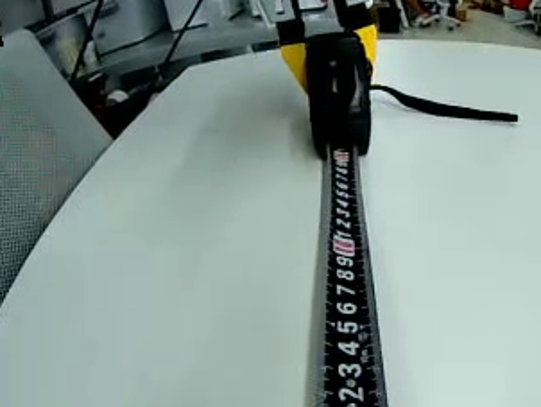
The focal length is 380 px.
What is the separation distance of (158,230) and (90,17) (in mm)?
1476

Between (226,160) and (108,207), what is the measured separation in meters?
0.105

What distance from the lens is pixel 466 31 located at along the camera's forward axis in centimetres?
356.5

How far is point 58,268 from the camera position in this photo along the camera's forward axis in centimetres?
24.8

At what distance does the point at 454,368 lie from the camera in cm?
13.1

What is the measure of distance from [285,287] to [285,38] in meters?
0.241

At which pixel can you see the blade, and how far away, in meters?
(348, 287), 0.158 meters

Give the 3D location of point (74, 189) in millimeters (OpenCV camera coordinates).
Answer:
(-215, -23, 375)

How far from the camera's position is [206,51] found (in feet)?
3.536

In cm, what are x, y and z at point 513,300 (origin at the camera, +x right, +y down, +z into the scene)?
(11.5, 4.4, 14.9)

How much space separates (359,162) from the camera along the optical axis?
0.818ft

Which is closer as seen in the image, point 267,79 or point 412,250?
point 412,250

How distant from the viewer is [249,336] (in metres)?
0.168

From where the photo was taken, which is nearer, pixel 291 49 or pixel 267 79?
pixel 291 49

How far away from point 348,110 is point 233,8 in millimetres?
1189

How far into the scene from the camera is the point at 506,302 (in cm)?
15.0

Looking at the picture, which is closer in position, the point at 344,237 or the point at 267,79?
the point at 344,237

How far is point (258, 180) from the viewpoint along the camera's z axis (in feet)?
0.900

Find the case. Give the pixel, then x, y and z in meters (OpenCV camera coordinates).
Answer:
[339,90], at (0.044, -0.079, 0.253)
